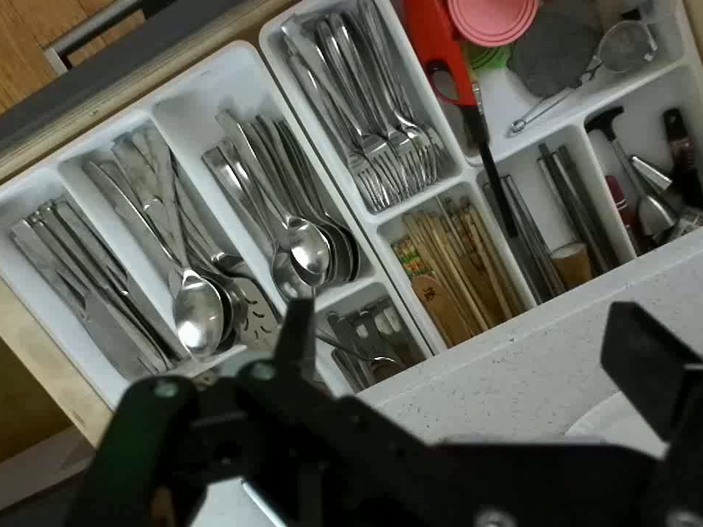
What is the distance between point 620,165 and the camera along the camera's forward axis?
0.58 m

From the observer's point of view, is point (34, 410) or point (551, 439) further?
point (34, 410)

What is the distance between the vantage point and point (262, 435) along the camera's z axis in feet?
0.37

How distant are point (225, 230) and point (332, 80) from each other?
0.629ft

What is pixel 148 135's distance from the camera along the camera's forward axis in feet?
1.88

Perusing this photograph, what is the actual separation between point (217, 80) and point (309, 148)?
0.12m

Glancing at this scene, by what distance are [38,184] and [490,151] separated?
18.85 inches

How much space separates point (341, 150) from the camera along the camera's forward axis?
563mm

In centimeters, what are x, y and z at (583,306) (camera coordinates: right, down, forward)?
(20.7, 3.8, 47.8)

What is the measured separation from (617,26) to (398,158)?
0.25m

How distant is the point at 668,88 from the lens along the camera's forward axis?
55.5 centimetres

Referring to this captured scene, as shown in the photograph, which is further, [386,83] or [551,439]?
[386,83]

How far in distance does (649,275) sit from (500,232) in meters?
0.16

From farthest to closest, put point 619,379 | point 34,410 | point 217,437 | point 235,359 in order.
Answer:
point 34,410 → point 235,359 → point 619,379 → point 217,437

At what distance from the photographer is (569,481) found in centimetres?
8.7

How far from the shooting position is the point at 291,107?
53.5cm

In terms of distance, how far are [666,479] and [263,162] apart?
0.54 meters

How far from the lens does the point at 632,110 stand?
566mm

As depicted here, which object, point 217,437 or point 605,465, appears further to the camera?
point 217,437

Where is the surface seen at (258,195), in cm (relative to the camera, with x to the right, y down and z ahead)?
(-10.2, -7.5, 59.0)

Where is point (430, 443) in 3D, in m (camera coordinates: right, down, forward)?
(0.077, 0.174, 0.519)

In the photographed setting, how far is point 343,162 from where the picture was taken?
1.862 feet

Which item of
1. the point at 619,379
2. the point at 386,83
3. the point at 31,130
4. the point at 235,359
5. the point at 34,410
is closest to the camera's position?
the point at 619,379
